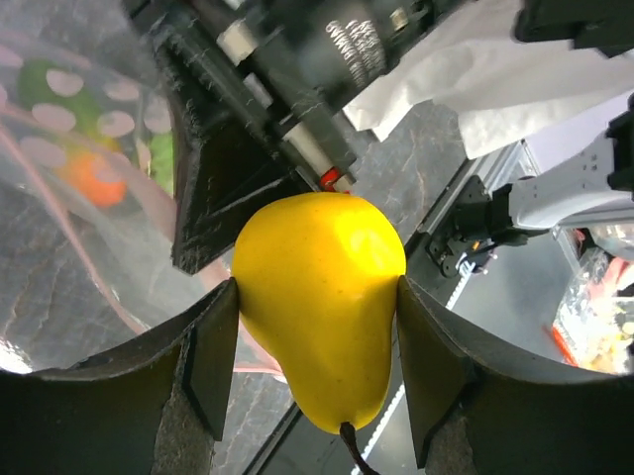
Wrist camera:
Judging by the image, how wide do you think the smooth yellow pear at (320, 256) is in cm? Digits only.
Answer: 5.3
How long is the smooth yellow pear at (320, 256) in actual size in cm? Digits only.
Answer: 7.5
